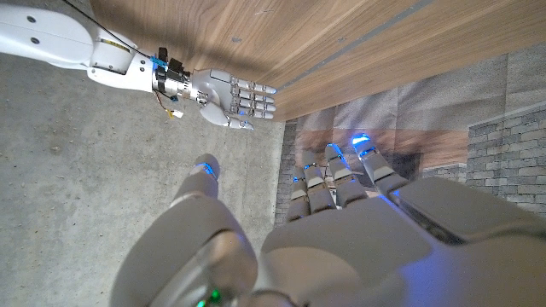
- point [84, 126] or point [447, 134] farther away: point [84, 126]
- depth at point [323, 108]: 806 millimeters
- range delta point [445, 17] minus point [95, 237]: -301 millimeters
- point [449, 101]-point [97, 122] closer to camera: point [449, 101]
